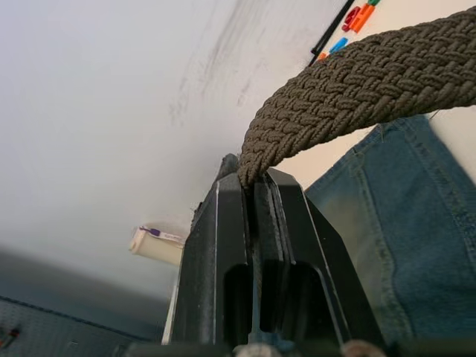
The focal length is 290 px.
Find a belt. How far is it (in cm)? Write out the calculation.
Pixel: (349, 82)
Edge pixels: (342, 49), (369, 126)
Span in pixels = √((369 − 342)² + (126 − 49)²) = 82 px
Physical span ≈ 2.2 cm
Depth = focal length × physical span / span in pixels = 290 × 2.2 / 82 = 7.8 cm
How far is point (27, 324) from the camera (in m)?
0.94
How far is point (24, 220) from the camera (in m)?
0.86
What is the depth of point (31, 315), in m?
0.93
